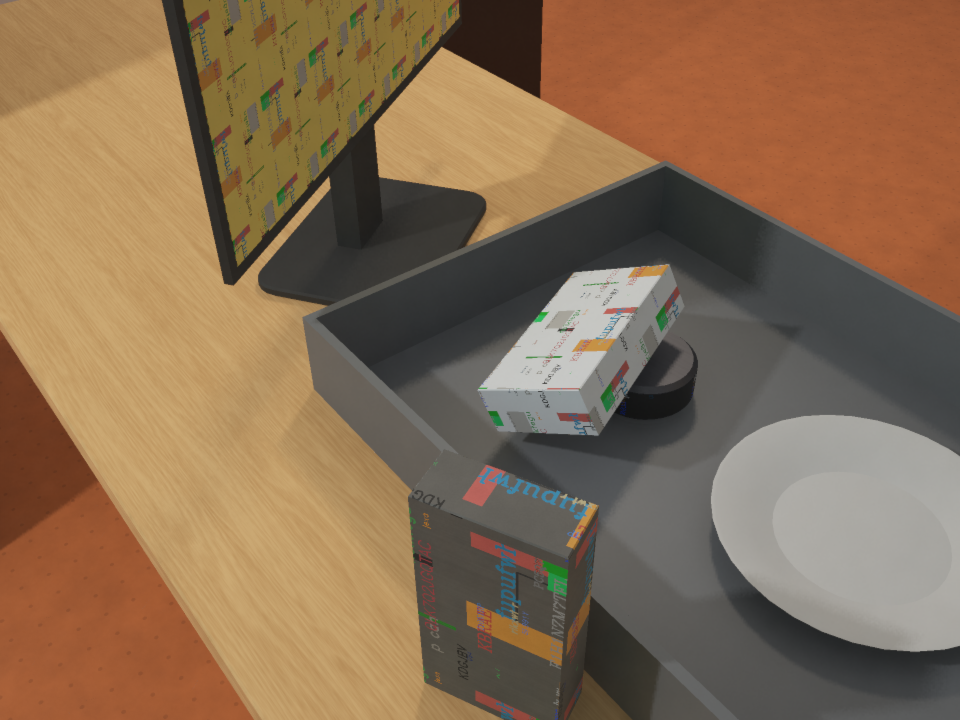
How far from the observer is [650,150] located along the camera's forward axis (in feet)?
7.821

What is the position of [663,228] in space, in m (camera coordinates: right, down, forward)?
(0.183, -0.131, 0.990)

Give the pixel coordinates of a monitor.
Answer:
[298, 125]

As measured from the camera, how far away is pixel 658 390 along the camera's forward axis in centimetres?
76.4

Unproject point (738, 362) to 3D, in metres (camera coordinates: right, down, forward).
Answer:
(0.218, 0.002, 0.838)

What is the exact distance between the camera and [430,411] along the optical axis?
797 millimetres

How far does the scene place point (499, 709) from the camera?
1.930 ft

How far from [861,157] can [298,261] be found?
1.800 meters

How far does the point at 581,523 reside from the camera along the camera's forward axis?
48.8cm

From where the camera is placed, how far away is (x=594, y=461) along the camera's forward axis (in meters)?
0.752

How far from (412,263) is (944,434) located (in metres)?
0.482

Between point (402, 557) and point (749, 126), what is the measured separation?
2054 mm

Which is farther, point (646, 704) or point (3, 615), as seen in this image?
point (3, 615)

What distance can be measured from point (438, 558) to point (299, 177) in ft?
1.252

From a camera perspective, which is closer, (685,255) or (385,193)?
(685,255)

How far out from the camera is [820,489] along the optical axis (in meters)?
0.722

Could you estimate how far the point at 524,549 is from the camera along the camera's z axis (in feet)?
1.587

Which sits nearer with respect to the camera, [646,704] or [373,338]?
[646,704]
